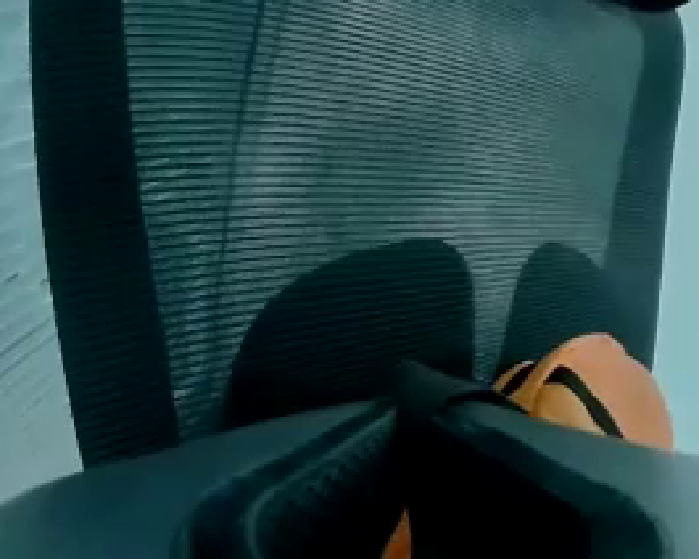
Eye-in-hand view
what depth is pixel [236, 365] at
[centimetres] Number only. 18.8
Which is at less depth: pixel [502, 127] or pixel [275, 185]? pixel [275, 185]
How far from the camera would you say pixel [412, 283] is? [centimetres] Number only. 21.6
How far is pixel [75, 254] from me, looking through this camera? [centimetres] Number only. 14.7
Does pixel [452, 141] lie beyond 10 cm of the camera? yes
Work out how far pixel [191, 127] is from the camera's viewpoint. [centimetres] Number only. 16.5
